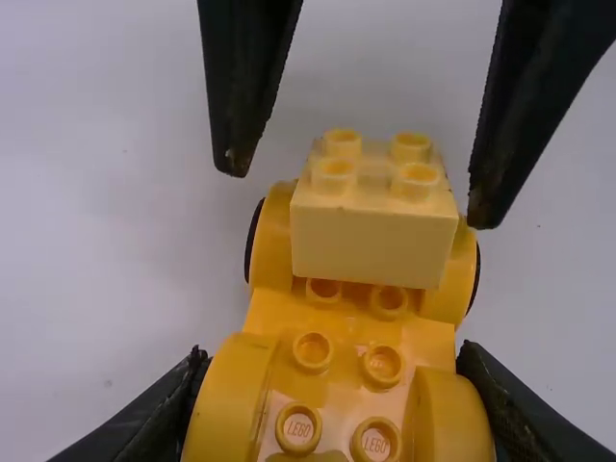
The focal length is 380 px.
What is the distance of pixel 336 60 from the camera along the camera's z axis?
0.198 meters

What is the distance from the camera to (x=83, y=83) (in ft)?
0.566

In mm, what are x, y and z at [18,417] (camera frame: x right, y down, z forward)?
(-74, 45, 93)

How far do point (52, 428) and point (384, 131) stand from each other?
15.3cm

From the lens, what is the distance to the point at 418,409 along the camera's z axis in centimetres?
7.9

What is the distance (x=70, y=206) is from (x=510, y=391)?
143mm

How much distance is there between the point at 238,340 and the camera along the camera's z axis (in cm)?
8.3

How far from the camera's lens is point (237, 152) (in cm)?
8.7

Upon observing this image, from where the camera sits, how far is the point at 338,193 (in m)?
0.078

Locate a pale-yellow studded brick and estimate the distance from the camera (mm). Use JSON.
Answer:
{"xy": [372, 237], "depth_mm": 78}

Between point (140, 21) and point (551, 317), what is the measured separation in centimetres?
24.3

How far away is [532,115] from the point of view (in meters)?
0.071

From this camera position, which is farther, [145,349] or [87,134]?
[87,134]

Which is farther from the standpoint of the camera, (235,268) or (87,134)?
(87,134)

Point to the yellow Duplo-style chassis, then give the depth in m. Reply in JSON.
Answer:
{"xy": [367, 332], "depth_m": 0.091}

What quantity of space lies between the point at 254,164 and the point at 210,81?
7.0 cm

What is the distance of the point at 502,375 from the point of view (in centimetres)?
7.3

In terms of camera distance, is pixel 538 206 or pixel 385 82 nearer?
pixel 538 206

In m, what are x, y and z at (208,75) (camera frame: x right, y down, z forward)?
(-0.023, -0.034, 0.080)

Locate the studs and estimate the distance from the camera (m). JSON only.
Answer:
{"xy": [299, 428], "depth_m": 0.077}
